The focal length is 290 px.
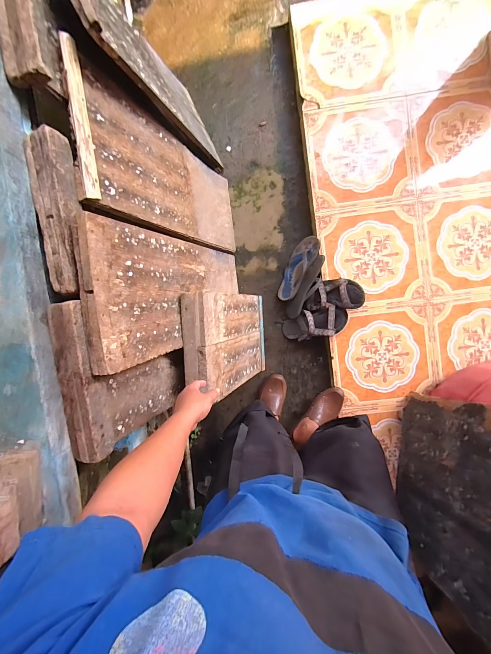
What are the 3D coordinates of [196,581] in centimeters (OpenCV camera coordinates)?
(-3.7, 19.3, 22.2)

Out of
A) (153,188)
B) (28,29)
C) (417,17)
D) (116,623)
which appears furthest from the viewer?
(417,17)

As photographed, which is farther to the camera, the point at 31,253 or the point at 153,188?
the point at 153,188

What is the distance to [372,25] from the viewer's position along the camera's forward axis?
111.2 centimetres

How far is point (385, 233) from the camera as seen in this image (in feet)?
3.820

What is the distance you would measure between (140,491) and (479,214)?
144.2 centimetres

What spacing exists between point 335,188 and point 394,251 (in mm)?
342

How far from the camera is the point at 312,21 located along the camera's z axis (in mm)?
1113

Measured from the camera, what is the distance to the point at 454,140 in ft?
3.685

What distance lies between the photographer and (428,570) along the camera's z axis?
65.0 centimetres

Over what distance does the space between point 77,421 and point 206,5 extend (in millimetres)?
1595

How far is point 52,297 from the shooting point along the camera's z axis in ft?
1.881

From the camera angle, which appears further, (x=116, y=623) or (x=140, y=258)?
(x=140, y=258)

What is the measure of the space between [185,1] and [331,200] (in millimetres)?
989

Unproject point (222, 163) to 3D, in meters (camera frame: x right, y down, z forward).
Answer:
(-0.095, -0.673, 1.209)

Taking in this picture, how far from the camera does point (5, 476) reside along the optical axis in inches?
18.32

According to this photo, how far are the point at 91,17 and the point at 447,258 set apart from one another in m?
1.261

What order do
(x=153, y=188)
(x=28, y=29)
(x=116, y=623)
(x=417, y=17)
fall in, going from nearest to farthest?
(x=116, y=623), (x=28, y=29), (x=153, y=188), (x=417, y=17)

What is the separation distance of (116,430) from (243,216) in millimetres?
958

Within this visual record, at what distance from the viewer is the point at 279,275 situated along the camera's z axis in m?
1.257

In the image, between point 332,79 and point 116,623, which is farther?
point 332,79

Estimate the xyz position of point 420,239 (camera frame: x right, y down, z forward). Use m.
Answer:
(0.687, -0.343, 1.149)

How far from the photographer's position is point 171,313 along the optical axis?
2.499 ft
